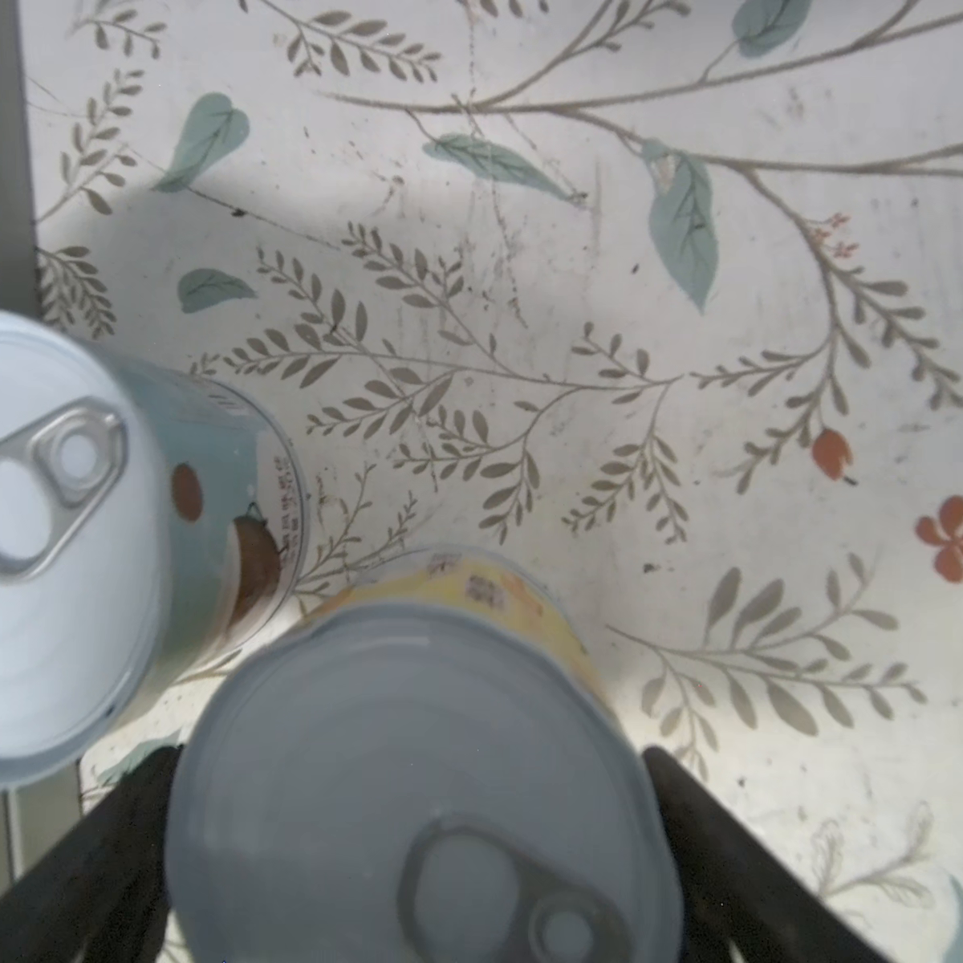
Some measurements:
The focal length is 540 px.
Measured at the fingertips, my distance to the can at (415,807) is 2.3 centimetres.
